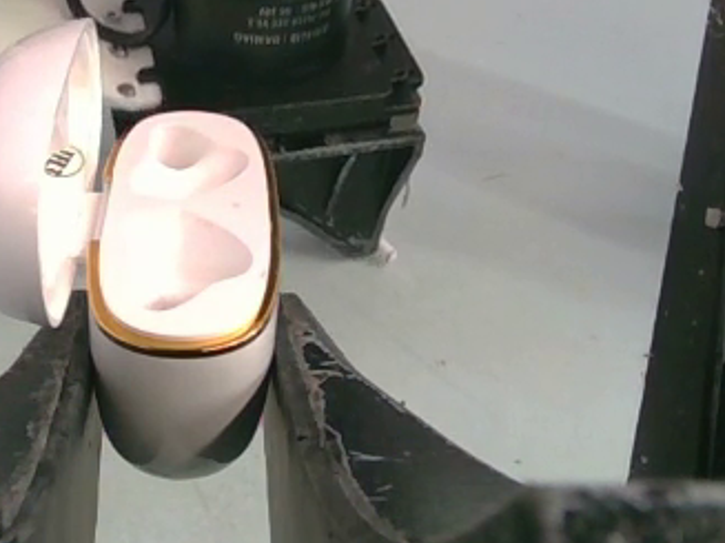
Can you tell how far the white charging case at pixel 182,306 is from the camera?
105mm
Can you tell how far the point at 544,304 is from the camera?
399mm
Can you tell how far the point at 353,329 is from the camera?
367mm
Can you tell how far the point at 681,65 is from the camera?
554mm
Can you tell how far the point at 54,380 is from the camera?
102mm
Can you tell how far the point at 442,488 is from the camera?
80mm
